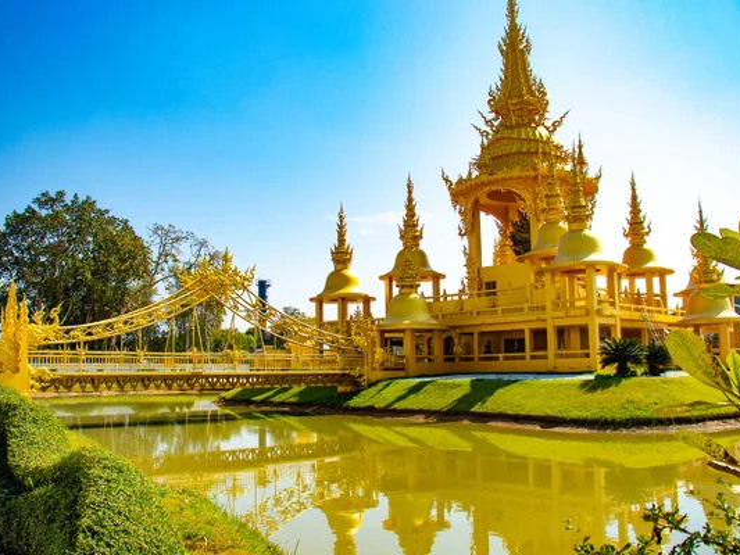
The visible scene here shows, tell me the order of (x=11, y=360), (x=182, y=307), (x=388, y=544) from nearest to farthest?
(x=388, y=544)
(x=11, y=360)
(x=182, y=307)

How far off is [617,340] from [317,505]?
1306 cm

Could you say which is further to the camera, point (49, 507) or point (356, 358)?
point (356, 358)

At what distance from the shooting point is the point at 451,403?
21056 millimetres

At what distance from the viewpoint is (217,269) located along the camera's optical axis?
920 inches

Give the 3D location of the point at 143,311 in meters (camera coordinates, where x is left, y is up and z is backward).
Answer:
(7.45, -1.12, -21.73)

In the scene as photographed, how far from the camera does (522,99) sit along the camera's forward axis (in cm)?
3151

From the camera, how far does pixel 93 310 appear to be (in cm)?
3710

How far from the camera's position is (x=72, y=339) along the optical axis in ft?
62.7

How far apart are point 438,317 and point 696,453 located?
14346 mm

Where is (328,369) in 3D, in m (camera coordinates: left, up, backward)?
(1.59, -3.52, -25.19)

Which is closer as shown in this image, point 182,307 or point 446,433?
point 446,433

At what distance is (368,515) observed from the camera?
9.28 m

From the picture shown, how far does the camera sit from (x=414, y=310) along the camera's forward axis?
25.3 m

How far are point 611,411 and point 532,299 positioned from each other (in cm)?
821

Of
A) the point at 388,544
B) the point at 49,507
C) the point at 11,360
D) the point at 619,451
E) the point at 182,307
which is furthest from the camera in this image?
the point at 182,307

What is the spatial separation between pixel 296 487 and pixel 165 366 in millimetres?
10724

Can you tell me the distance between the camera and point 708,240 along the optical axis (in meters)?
2.47

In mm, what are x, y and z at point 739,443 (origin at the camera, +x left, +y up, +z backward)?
(-8286, -3724, -14930)

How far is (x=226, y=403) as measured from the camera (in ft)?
106

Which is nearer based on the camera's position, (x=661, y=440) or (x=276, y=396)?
(x=661, y=440)

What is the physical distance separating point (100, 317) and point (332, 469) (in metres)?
28.1

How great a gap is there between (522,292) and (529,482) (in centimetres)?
1564
